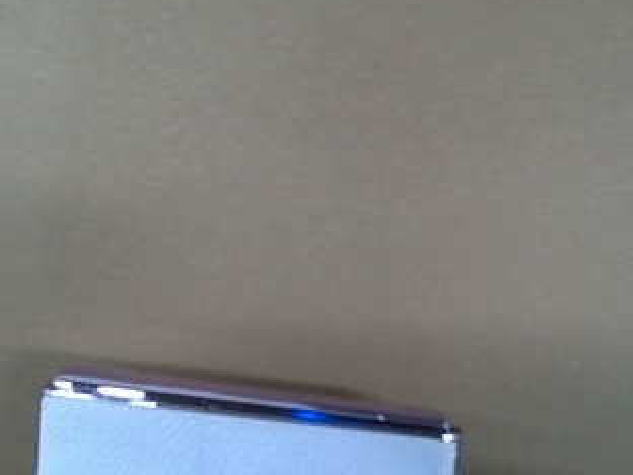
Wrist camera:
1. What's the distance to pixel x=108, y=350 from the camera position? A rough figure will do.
0.16 meters
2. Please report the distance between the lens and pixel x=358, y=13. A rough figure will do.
0.16 meters
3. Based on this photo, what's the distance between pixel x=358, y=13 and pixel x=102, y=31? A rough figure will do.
0.05 meters
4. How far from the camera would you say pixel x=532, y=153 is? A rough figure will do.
0.16 meters
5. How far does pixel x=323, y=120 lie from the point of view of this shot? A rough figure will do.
0.16 meters
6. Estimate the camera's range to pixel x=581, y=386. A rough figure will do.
0.16 meters
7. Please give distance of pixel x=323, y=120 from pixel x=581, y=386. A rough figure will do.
0.08 meters
